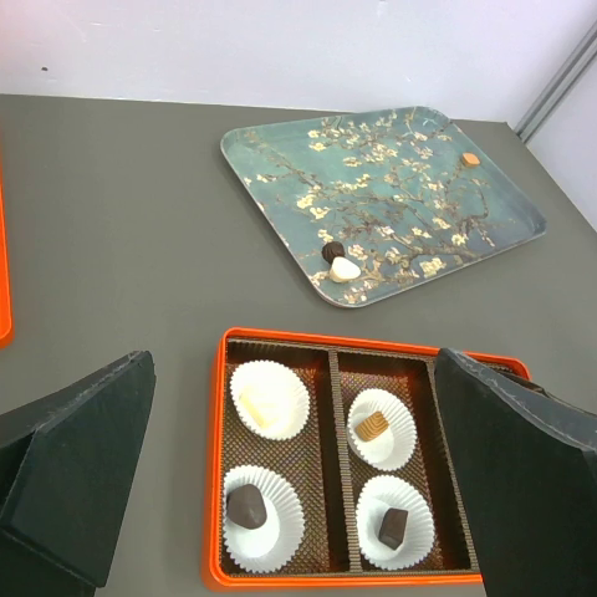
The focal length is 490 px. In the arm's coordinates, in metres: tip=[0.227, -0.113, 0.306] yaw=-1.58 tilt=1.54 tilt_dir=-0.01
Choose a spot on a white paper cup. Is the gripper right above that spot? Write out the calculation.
White paper cup: pixel (260, 550)
Spot straight below the gripper: (189, 550)
Gap right in the image ≈ 0.053 m
Gap up in the image ≈ 0.001 m
Image right, in the arm's axes = (cos(yaw), sin(yaw)) = (cos(-1.58), sin(-1.58)) = (-0.009, -1.000)
Image up, in the arm's axes = (-sin(yaw), cos(yaw)) = (1.000, -0.009)
Move = gap right × image right + gap up × image up = 0.053 × (-0.009, -1.000) + 0.001 × (1.000, -0.009) = (0.001, -0.053) m
Goal = tip + move = (0.227, -0.113) + (0.001, -0.053) = (0.228, -0.166) m
Distance to move = √(0.001² + (-0.053)²) = 0.053 m
Lined up (within 0.02 m)? 0.053 ≥ 0.02, so no
